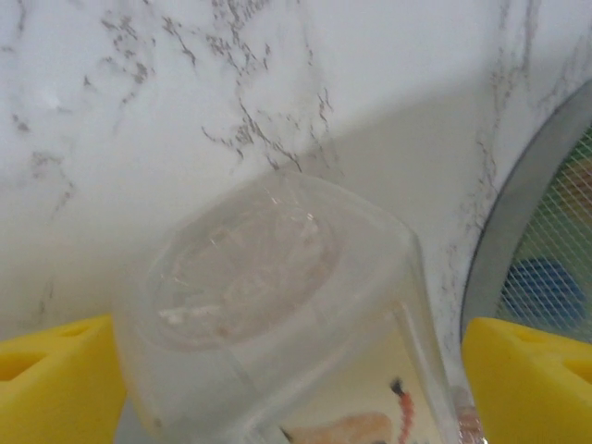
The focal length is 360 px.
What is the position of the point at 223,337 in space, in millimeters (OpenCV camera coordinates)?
(-20, 33, 101)

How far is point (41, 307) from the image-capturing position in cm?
8.9

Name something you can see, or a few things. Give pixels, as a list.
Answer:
- clear bottle [259, 296]

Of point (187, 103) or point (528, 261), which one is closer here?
point (187, 103)

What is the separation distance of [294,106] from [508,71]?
0.100 meters

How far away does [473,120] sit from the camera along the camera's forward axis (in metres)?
0.145

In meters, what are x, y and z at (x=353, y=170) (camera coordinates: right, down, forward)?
(0.020, -0.017, 0.123)

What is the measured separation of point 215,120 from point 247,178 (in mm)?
18

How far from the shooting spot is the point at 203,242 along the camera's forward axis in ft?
0.340

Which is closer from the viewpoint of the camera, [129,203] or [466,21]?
[129,203]

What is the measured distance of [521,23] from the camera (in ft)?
0.460

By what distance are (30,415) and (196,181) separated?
0.060 metres

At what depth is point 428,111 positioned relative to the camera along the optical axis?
131 millimetres

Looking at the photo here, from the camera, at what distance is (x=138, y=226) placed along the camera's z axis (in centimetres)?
9.4

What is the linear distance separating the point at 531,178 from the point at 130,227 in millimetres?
166

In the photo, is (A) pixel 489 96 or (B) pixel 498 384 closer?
(B) pixel 498 384

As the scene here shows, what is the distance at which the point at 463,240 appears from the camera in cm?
17.0

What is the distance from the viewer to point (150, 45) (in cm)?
8.2
